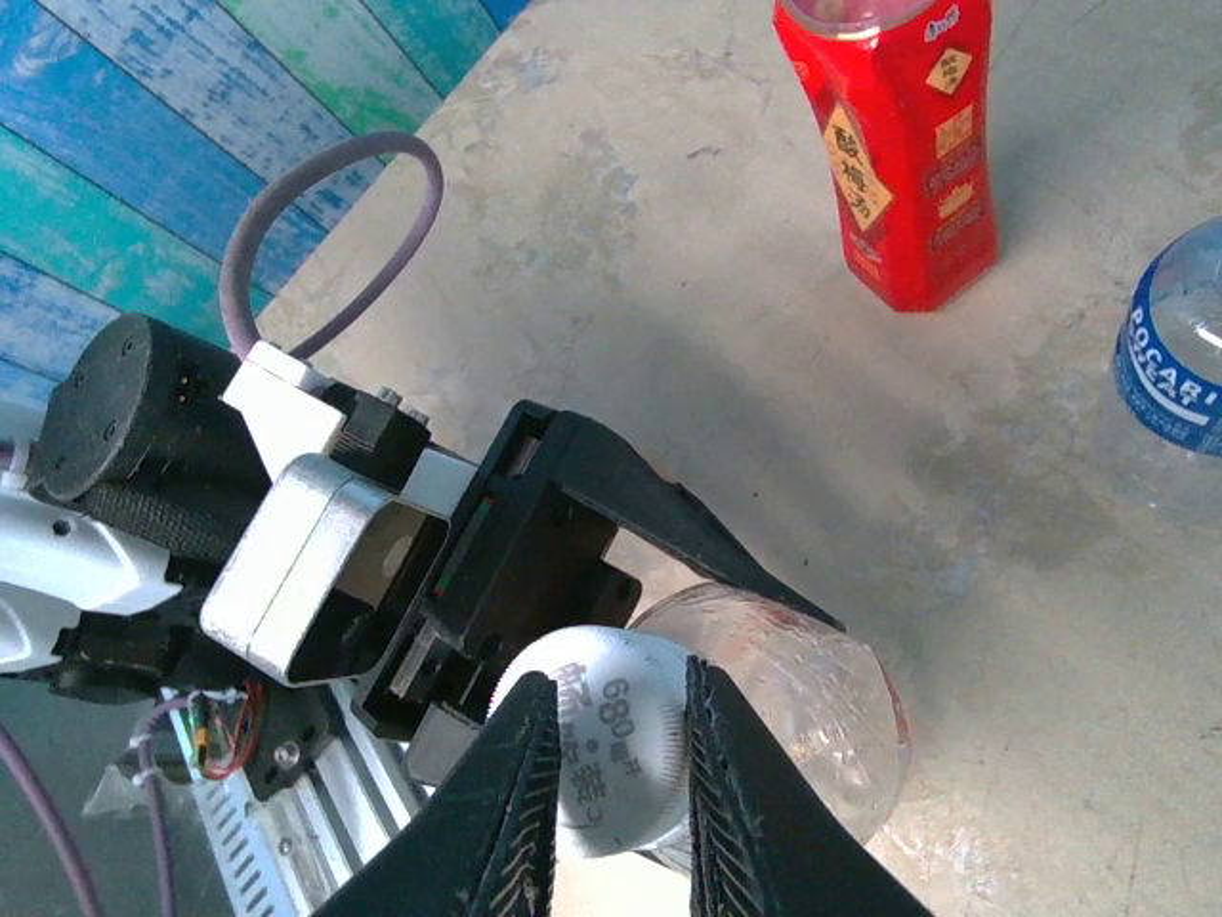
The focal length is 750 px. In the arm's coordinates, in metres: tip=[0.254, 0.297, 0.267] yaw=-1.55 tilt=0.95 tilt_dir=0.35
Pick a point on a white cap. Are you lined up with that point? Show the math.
White cap: pixel (621, 679)
Going straight down, the gripper lands at: (654, 714)
Offset right in the image ≈ -0.005 m
Offset up in the image ≈ 0.004 m
Image right, in the arm's axes = (cos(yaw), sin(yaw)) = (cos(-1.55), sin(-1.55)) = (0.021, -1.000)
Image up, in the arm's axes = (-sin(yaw), cos(yaw)) = (1.000, 0.021)
Move = offset right × image right + offset up × image up = -0.005 × (0.021, -1.000) + 0.004 × (1.000, 0.021) = (0.004, 0.005) m
Target = tip + move = (0.254, 0.297) + (0.004, 0.005) = (0.258, 0.302) m
Distance to move = √(0.004² + 0.005²) = 0.006 m
Lined up (within 0.02 m)? 0.006 < 0.02, so yes
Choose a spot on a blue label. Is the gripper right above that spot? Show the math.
Blue label: pixel (1177, 402)
Going straight down, the gripper lands at: (654, 714)
Offset right in the image ≈ 0.109 m
Offset up in the image ≈ 0.093 m
Image right, in the arm's axes = (cos(yaw), sin(yaw)) = (cos(-1.55), sin(-1.55)) = (0.021, -1.000)
Image up, in the arm's axes = (-sin(yaw), cos(yaw)) = (1.000, 0.021)
Move = offset right × image right + offset up × image up = 0.109 × (0.021, -1.000) + 0.093 × (1.000, 0.021) = (0.095, -0.107) m
Target = tip + move = (0.254, 0.297) + (0.095, -0.107) = (0.349, 0.190) m
Distance to move = √(0.095² + (-0.107)²) = 0.143 m
Lined up (within 0.02 m)? 0.143 ≥ 0.02, so no
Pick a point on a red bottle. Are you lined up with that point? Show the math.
Red bottle: pixel (892, 71)
Going straight down, the gripper lands at: (654, 714)
Offset right in the image ≈ 0.050 m
Offset up in the image ≈ 0.199 m
Image right, in the arm's axes = (cos(yaw), sin(yaw)) = (cos(-1.55), sin(-1.55)) = (0.021, -1.000)
Image up, in the arm's axes = (-sin(yaw), cos(yaw)) = (1.000, 0.021)
Move = offset right × image right + offset up × image up = 0.050 × (0.021, -1.000) + 0.199 × (1.000, 0.021) = (0.200, -0.046) m
Target = tip + move = (0.254, 0.297) + (0.200, -0.046) = (0.454, 0.251) m
Distance to move = √(0.200² + (-0.046)²) = 0.205 m
Lined up (within 0.02 m)? 0.205 ≥ 0.02, so no
